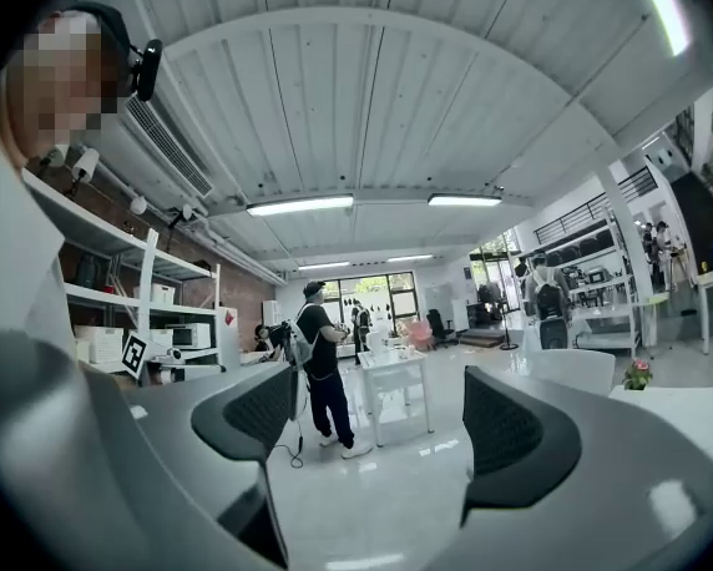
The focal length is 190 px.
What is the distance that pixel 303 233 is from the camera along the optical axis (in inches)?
136.54

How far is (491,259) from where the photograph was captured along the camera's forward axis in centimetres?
465.5

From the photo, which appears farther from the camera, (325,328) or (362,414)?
(362,414)

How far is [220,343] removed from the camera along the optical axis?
6.210 ft

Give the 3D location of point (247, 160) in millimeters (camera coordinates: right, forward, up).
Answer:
(-1184, 1619, 1304)

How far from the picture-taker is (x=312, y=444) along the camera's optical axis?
1.573 metres

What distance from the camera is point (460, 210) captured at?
117.54 inches

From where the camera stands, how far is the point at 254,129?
50.57 inches

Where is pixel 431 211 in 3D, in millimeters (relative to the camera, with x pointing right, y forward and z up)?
(1327, 3011, 1314)

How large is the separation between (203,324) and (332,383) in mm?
1482

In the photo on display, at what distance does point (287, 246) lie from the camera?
12.925 ft

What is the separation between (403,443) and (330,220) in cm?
319.1

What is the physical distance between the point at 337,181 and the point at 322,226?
1.197m

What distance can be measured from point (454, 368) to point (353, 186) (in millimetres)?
3526

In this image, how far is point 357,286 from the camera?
4861 mm

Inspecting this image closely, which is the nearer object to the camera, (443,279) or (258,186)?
(258,186)

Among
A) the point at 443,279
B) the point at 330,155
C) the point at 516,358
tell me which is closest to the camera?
the point at 330,155

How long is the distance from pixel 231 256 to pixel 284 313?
7.641 feet

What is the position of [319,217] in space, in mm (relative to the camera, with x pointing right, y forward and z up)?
(-619, 2977, 1118)

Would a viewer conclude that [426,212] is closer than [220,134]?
No

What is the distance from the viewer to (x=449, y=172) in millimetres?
2064

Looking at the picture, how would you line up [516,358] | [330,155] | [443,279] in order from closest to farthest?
[330,155]
[516,358]
[443,279]

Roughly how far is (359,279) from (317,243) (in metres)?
1.486
